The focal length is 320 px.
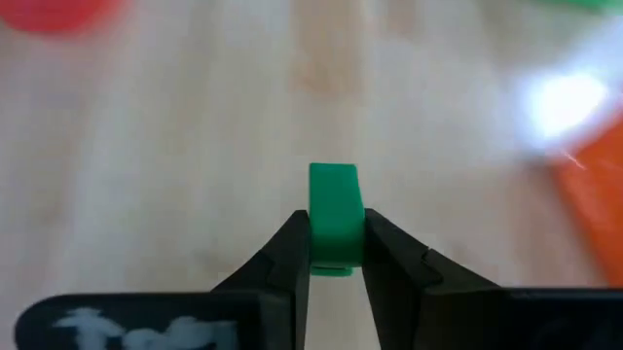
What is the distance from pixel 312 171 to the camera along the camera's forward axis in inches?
4.23

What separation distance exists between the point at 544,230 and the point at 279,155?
0.482 feet

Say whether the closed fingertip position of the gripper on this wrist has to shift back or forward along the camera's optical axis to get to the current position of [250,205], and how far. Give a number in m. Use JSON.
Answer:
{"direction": "forward", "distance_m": 0.039}

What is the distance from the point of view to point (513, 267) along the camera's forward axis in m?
0.16

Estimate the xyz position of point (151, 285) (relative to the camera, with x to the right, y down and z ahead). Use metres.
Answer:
(-0.065, 0.045, 0.130)

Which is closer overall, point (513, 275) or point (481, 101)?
point (513, 275)

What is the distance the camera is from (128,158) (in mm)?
145

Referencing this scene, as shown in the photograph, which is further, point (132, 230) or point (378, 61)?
point (378, 61)

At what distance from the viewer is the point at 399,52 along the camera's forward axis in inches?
7.58

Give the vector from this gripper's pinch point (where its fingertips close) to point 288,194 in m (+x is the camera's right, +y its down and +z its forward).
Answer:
(-0.020, -0.009, 0.043)

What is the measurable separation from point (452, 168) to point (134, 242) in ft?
0.52

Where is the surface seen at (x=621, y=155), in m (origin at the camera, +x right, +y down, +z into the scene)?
(0.149, -0.009, 0.150)

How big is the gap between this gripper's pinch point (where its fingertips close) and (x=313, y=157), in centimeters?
5.9

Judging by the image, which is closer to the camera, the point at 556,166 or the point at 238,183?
the point at 238,183

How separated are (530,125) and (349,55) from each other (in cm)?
11.7

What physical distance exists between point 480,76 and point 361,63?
0.08m

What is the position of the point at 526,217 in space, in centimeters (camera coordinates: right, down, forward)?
(11.7, 2.3, 17.0)

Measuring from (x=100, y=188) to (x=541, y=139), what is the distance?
23.9 cm

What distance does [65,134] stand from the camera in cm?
14.4

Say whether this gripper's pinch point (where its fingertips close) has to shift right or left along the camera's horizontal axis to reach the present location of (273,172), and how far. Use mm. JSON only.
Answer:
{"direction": "left", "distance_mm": 28}

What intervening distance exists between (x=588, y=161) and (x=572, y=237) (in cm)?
4.1

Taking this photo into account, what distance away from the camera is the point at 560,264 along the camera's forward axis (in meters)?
0.16

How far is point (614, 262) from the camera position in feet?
0.54

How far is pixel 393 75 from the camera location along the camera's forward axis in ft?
0.61

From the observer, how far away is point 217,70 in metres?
0.17

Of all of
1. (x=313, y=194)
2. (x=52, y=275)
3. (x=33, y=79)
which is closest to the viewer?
(x=313, y=194)

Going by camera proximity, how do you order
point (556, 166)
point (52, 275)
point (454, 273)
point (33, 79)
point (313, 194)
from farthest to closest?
point (556, 166)
point (33, 79)
point (52, 275)
point (313, 194)
point (454, 273)
